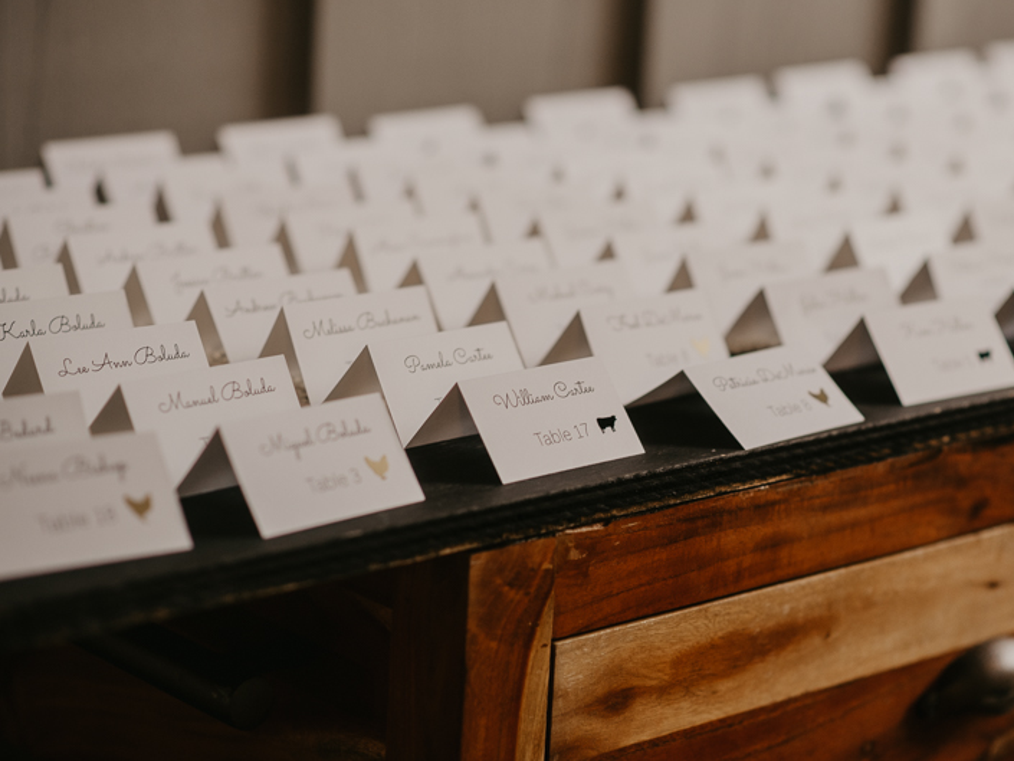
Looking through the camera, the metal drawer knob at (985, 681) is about 92 cm away.
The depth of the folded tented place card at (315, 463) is 68 cm.
